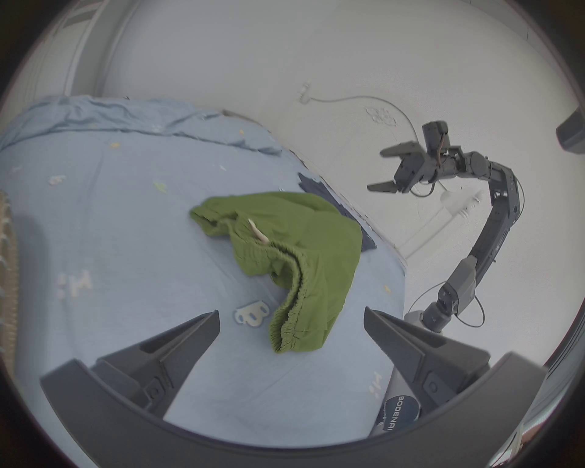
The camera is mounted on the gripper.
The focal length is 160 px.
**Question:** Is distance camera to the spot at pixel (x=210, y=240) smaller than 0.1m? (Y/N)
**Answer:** N.

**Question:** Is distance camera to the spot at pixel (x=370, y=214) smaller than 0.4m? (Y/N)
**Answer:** N.

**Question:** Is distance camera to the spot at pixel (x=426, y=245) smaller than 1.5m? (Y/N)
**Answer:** Y.

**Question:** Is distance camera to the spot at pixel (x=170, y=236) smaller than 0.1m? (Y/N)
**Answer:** N.

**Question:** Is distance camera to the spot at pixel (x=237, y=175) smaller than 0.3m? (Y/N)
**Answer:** N.

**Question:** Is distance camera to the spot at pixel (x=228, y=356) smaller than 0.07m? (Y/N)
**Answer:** N.

